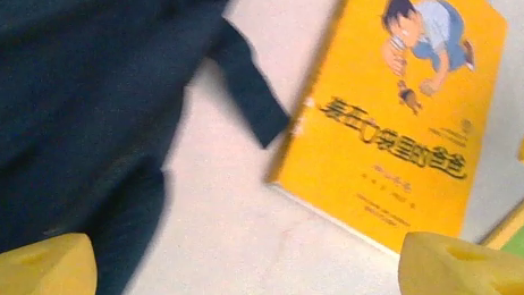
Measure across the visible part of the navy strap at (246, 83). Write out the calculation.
Physical size ≈ 2.0 cm
Endpoints: (231, 92), (262, 75)
Size in the image = √((262 - 231)² + (92 - 75)²) = 35 px
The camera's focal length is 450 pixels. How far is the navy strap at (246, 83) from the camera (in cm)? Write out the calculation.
Depth = focal length × physical size / size in the image = 450 × 2.0 / 35 = 25.7 cm
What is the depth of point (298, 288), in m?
0.248
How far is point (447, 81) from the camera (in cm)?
31.3
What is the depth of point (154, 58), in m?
0.155
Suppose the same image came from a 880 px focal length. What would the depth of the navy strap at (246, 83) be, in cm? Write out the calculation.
Depth = focal length × physical size / size in the image = 880 × 2.0 / 35 = 50.3 cm
